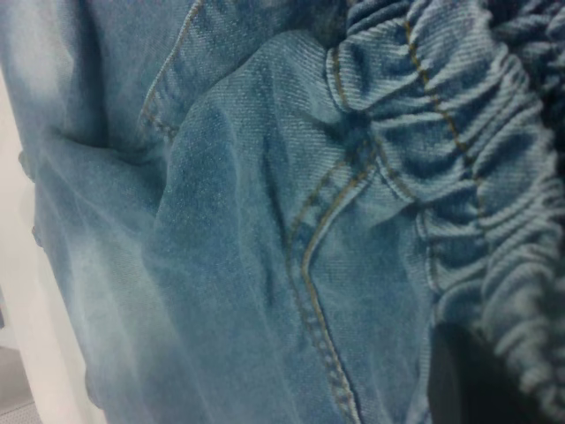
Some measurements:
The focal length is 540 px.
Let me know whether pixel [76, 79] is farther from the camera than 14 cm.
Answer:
yes
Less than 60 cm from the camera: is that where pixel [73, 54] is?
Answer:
yes
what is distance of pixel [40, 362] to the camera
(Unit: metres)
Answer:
Looks like 0.690 m.
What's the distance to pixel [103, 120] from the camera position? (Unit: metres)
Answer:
Looks like 0.309 m.
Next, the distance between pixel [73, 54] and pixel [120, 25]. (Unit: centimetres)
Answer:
I get 4.6 cm.
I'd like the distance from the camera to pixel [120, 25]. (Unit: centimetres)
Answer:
27.2 cm from the camera.
